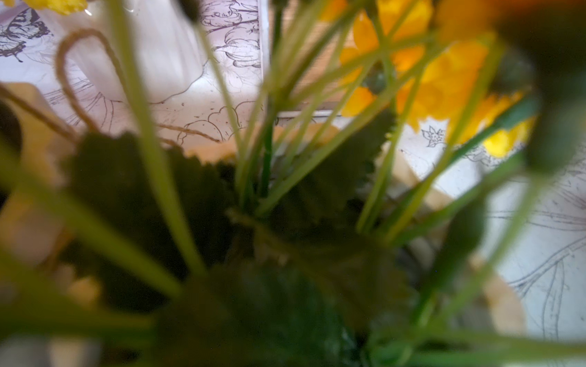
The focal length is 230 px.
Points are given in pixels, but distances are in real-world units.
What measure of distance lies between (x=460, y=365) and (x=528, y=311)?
9.8cm

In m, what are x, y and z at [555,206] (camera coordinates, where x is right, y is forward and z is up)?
(0.160, 0.145, -0.013)

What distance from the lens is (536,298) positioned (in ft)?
0.40

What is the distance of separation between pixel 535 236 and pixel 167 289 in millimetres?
186

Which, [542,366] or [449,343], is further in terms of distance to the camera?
[542,366]

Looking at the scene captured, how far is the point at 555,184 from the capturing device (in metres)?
0.15

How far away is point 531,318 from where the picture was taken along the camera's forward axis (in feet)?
0.38

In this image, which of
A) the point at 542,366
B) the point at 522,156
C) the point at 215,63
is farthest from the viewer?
the point at 215,63

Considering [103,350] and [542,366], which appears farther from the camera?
[542,366]

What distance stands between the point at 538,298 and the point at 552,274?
0.057 feet

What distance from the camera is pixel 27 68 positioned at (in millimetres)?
177

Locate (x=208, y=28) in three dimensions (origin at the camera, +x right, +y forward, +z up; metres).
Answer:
(-0.079, 0.212, 0.136)

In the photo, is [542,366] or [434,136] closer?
[542,366]

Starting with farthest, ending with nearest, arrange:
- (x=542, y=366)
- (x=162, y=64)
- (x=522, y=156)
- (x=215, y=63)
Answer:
(x=215, y=63), (x=162, y=64), (x=542, y=366), (x=522, y=156)

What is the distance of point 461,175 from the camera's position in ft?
0.50

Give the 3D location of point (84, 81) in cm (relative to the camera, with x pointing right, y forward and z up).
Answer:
(-16.1, 17.3, 7.3)

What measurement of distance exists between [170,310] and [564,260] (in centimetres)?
19.2

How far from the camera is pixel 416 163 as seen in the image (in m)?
0.15

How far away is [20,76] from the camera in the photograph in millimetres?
172

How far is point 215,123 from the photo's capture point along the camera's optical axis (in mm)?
161

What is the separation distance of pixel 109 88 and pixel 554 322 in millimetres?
298

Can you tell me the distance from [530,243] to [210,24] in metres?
0.28

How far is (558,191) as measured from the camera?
0.492 feet
